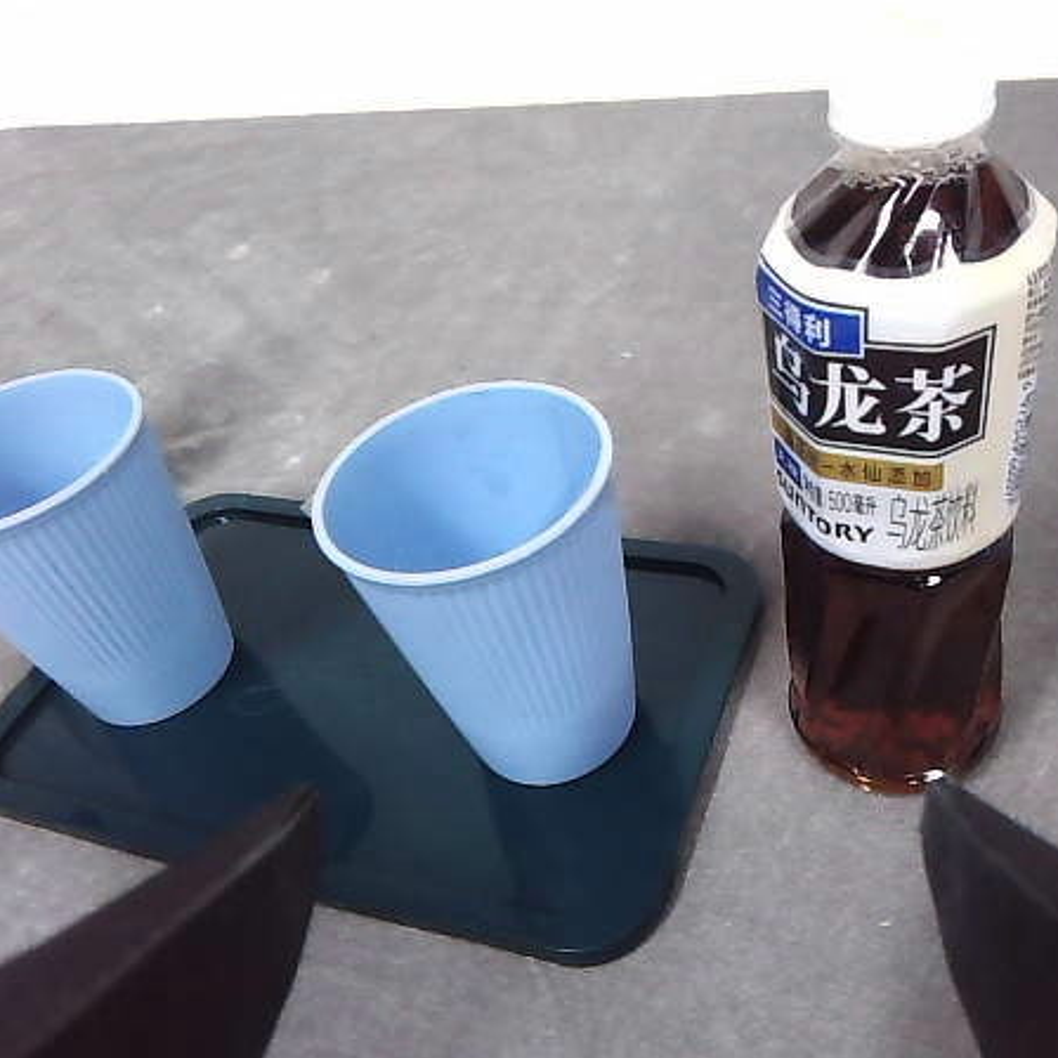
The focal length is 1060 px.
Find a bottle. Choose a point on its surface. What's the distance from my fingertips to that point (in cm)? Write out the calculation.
Where the fingertips would meet: pixel (629, 819), depth ≈ 12.3 cm
Bottle: pixel (903, 265), depth ≈ 19.8 cm
Forward = object depth − fingertip depth = 19.8 − 12.3 = 7.5 cm
Right of the fingertips ≈ 5.1 cm
Down from the fingertips ≈ -8.5 cm
Straight-line distance = √(forward² + right² + down²) = √(7.5² + 5.1² + (-8.5)²) = 12.4 cm
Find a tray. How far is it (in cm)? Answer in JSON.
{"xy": [563, 872], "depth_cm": 31.2}
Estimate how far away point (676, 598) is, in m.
0.383
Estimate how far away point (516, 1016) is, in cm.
28.8
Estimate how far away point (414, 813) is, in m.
0.335
